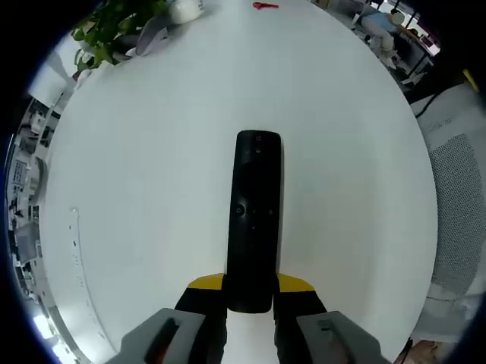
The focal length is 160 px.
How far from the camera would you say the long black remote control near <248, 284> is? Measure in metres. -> 0.102 metres
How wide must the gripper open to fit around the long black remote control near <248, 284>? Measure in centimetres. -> 3.4 centimetres
